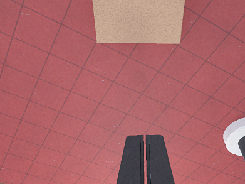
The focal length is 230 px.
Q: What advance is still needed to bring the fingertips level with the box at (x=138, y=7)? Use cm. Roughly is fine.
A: 18 cm
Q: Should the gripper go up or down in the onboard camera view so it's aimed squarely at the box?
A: Up
